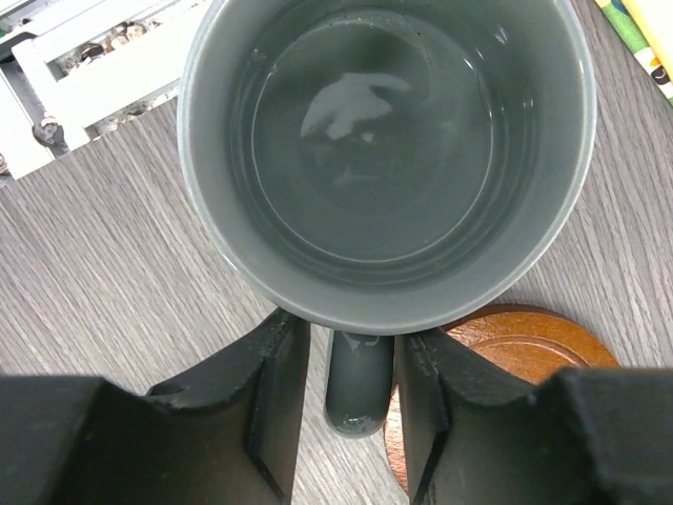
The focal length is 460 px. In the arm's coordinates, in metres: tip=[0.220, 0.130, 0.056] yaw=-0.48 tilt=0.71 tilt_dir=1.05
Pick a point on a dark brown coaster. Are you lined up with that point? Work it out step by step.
Dark brown coaster: at (529, 341)
Where the gripper would land, going straight down: (349, 309)
Error right in the picture: about 0.075 m
Error up in the picture: about -0.023 m
Picture right, in the arm's axes = (cos(yaw), sin(yaw)) = (cos(-0.48), sin(-0.48)) = (0.887, -0.462)
Picture up, in the arm's axes = (-sin(yaw), cos(yaw)) = (0.462, 0.887)
Move = error right * picture right + error up * picture up = 0.075 * (0.887, -0.462) + (-0.023) * (0.462, 0.887) = (0.056, -0.055) m
Target = tip + move = (0.220, 0.130) + (0.056, -0.055) = (0.276, 0.075) m
Length of the move = sqrt(0.056^2 + (-0.055)^2) = 0.078 m
Lined up (within 0.02 m)? 0.078 >= 0.02, so no
